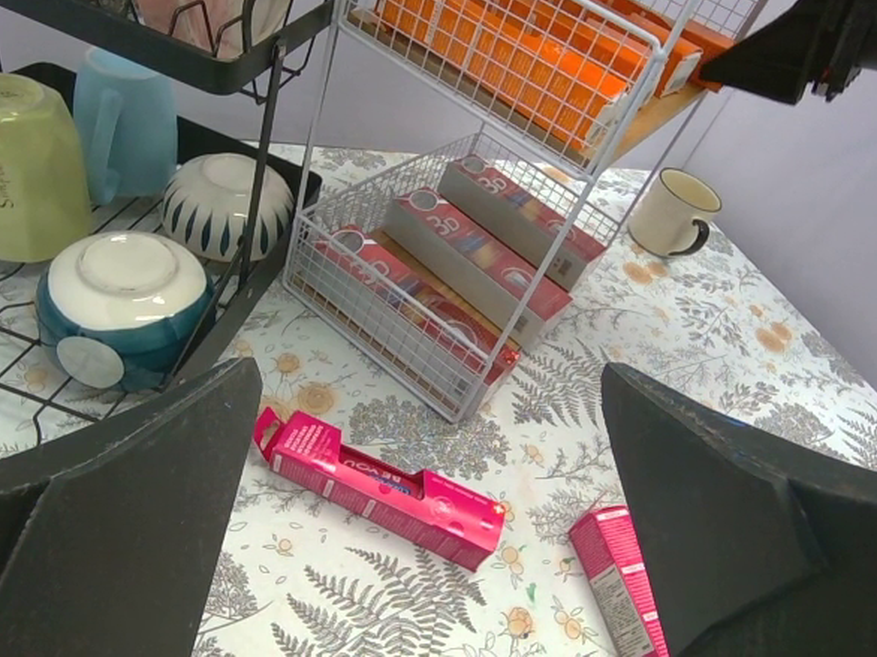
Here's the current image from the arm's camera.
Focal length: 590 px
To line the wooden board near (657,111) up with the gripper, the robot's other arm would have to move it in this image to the left.
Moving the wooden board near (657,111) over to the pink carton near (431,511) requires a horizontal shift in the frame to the left.
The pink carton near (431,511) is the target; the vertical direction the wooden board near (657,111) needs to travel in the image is down.
